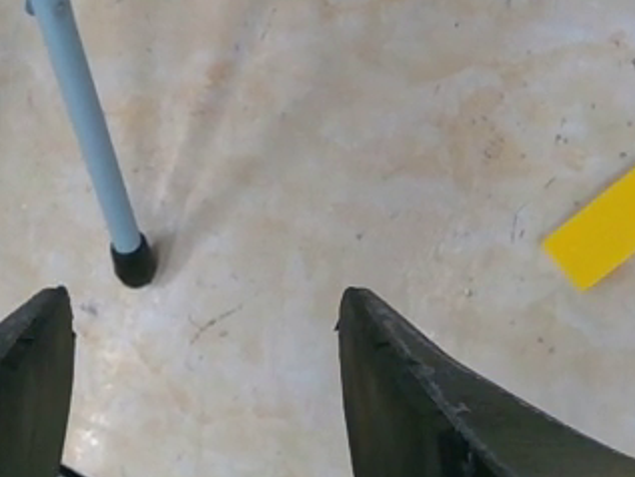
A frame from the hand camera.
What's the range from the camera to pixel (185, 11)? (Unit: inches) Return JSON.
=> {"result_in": 16.5}
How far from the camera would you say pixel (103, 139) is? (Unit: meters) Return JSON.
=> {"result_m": 0.344}
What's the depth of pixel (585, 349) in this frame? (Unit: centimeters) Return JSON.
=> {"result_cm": 35.6}
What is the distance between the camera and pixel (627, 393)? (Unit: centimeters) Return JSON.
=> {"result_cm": 35.1}
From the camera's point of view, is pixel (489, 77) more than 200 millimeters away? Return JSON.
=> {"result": true}
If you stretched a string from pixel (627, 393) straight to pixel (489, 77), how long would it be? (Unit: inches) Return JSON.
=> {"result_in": 5.4}
